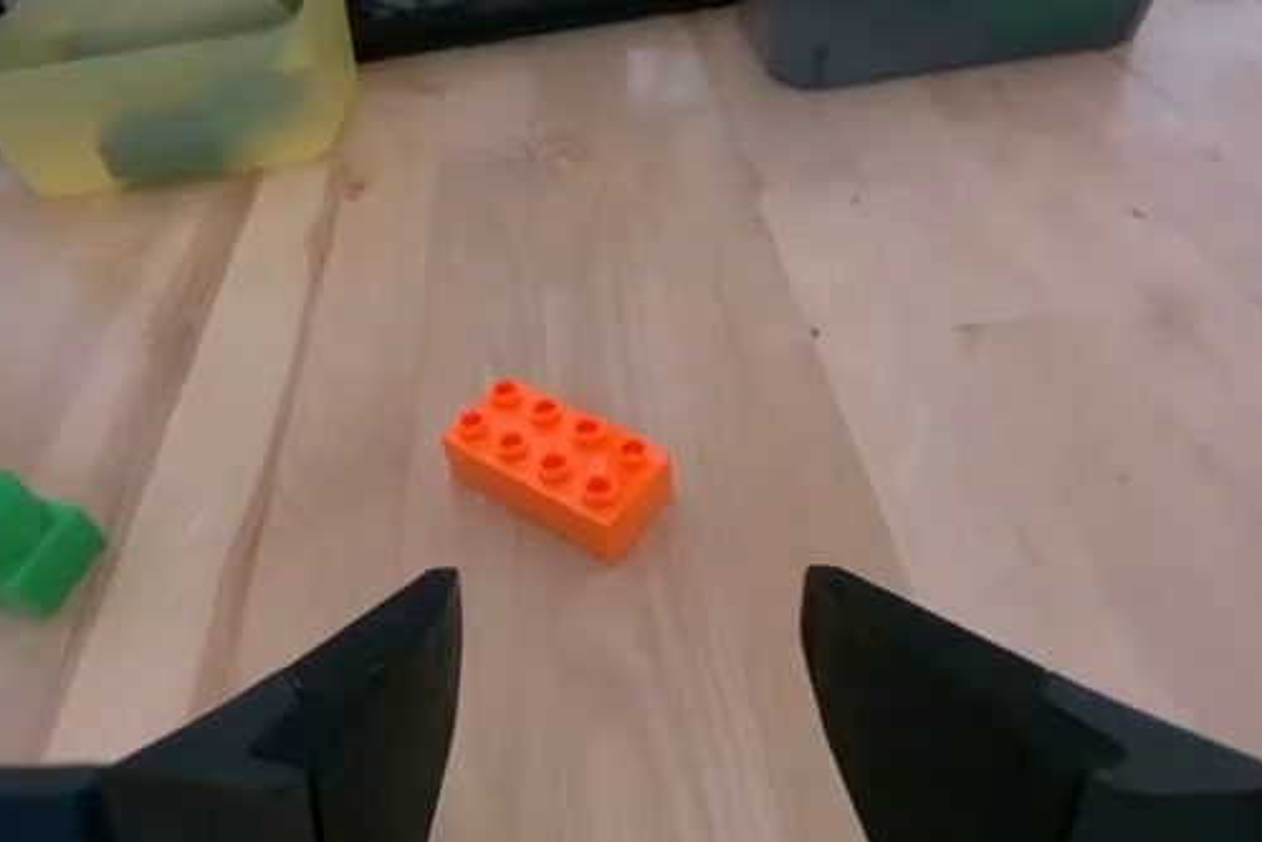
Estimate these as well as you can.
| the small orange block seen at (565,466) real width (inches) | 1.3 |
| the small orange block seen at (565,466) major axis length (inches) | 2.6 |
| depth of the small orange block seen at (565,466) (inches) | 8.9 |
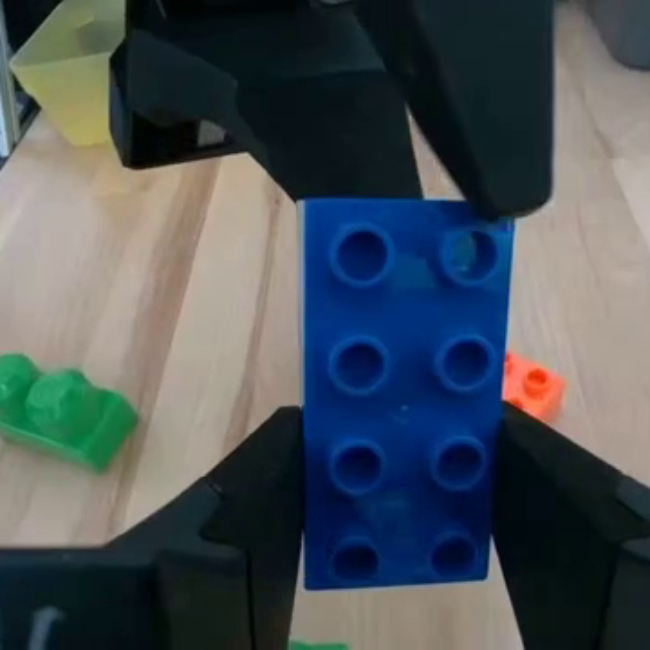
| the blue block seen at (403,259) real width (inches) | 1.2 |
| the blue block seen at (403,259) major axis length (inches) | 2.3 |
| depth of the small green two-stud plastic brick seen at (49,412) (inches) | 9.1 |
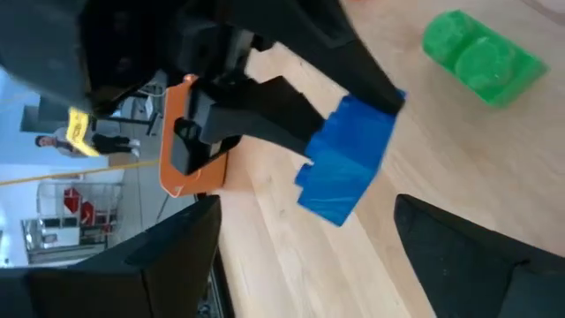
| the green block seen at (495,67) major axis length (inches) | 2.6 |
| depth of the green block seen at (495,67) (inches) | 5.8 |
